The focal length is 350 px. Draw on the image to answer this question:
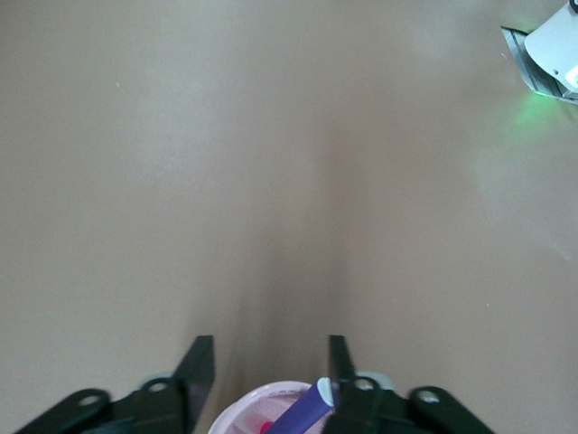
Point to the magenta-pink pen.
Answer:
[267, 427]

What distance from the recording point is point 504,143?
0.51m

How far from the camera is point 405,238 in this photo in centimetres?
38.5

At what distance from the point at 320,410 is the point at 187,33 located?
1.528ft

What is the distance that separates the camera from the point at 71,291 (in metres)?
0.28

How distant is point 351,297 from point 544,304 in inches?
9.12

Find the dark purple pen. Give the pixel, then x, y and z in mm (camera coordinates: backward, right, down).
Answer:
[305,412], at (-185, 7, 102)

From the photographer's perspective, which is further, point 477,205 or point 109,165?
point 477,205

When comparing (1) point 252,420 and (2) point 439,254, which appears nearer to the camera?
(1) point 252,420

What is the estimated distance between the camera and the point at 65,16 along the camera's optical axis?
16.34 inches

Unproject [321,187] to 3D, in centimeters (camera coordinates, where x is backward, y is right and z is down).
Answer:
(-38.9, 3.3, -3.7)

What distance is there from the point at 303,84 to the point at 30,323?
39.1cm

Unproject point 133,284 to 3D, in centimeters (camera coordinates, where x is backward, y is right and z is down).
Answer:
(-29.2, -13.3, 5.3)

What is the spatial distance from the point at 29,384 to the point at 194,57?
37.9 centimetres

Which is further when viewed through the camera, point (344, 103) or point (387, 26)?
point (387, 26)

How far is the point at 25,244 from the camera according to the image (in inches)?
11.23

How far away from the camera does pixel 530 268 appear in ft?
1.34

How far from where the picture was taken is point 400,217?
397 millimetres

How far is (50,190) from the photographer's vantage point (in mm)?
312
